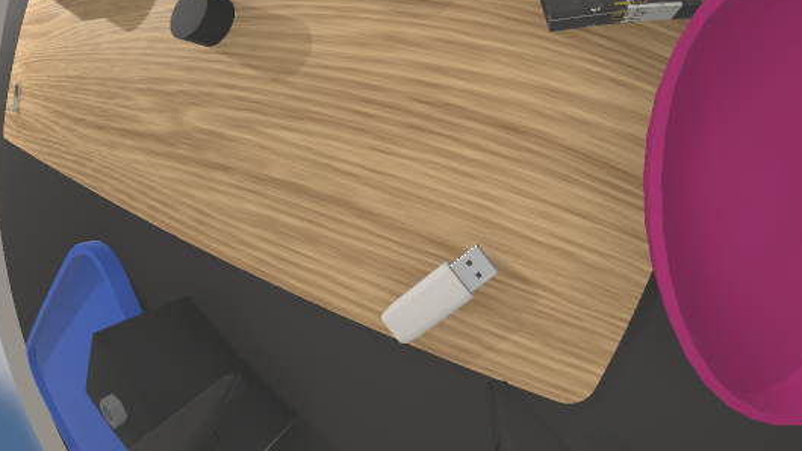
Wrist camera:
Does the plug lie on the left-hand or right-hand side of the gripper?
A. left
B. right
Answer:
B
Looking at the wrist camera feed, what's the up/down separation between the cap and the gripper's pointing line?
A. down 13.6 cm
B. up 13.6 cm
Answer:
B
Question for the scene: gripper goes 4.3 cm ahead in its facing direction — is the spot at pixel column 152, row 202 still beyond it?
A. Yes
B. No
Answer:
A
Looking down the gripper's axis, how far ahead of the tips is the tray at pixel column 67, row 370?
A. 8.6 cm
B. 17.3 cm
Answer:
A
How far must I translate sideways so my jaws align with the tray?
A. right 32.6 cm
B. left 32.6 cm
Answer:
B
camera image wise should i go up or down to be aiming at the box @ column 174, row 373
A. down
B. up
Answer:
A
